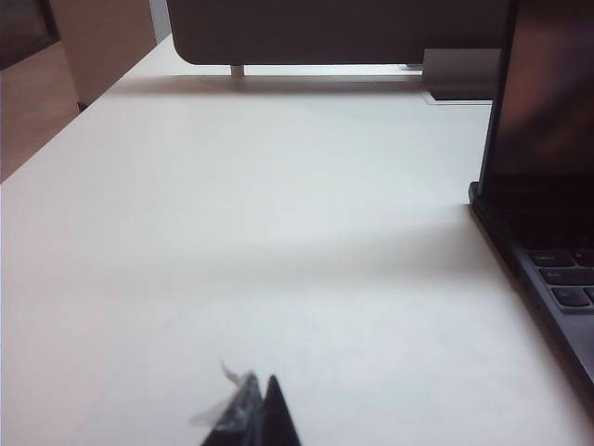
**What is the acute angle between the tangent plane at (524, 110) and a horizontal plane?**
78°

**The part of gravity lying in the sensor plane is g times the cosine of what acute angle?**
35°

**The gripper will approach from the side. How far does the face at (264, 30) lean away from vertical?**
3°

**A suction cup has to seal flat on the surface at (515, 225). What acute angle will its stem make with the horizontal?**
87°

